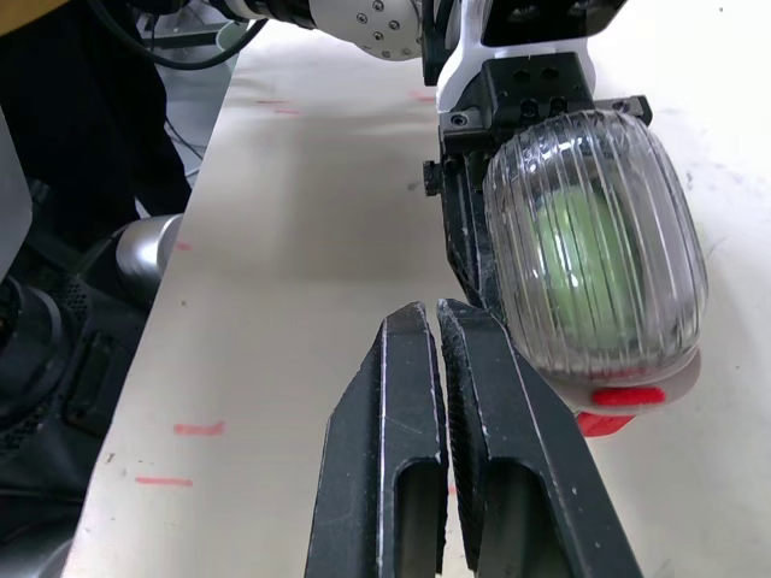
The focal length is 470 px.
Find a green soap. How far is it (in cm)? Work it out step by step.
Pixel: (584, 288)
Opposite edges: (566, 191), (611, 348)
Size in pixels = sqrt((611 - 566)**2 + (348 - 191)**2) = 163 px
Real size ~ 3.6 cm
Distance from the camera = focal length * real size / size in pixels = 470 * 3.6 / 163 = 10.4 cm
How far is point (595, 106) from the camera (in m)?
0.15
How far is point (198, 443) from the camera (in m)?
0.18
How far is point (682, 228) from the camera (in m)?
0.10
